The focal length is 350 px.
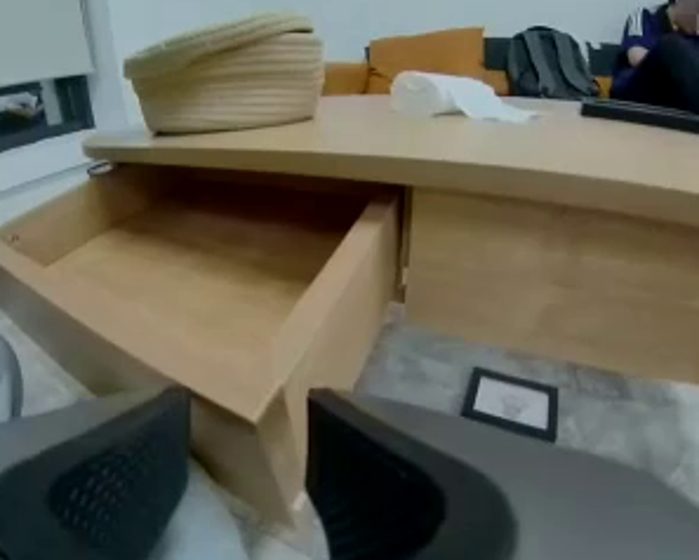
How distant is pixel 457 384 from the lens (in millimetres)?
615

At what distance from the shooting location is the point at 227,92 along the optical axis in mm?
280

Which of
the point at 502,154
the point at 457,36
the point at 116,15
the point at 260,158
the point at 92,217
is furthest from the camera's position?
the point at 457,36

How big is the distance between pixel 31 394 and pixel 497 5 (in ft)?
6.934

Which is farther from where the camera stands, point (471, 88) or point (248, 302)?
point (471, 88)

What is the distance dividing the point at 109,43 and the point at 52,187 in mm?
598

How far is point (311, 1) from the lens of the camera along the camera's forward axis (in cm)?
153.5

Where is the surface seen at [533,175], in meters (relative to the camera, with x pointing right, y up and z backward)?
(0.091, 0.047, -0.168)

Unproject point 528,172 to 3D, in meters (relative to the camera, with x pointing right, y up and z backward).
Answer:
(0.089, 0.049, -0.168)

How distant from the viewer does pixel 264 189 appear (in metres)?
0.423

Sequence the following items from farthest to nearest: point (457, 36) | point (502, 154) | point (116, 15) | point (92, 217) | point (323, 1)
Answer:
1. point (323, 1)
2. point (457, 36)
3. point (116, 15)
4. point (92, 217)
5. point (502, 154)

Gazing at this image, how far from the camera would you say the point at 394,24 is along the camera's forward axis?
150.4cm

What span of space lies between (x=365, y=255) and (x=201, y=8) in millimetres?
1767

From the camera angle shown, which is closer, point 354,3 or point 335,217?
point 335,217

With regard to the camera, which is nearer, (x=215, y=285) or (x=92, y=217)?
(x=215, y=285)

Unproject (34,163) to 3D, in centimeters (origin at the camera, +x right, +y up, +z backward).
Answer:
(-99.6, 35.4, -80.0)

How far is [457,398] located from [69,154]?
4.330 ft

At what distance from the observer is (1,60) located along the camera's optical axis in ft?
2.138

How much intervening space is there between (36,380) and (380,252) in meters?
0.746

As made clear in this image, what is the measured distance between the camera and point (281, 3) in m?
1.575

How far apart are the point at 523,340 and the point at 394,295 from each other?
0.098 meters

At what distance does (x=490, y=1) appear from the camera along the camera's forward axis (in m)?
1.325

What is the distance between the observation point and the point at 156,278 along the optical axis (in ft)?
0.920
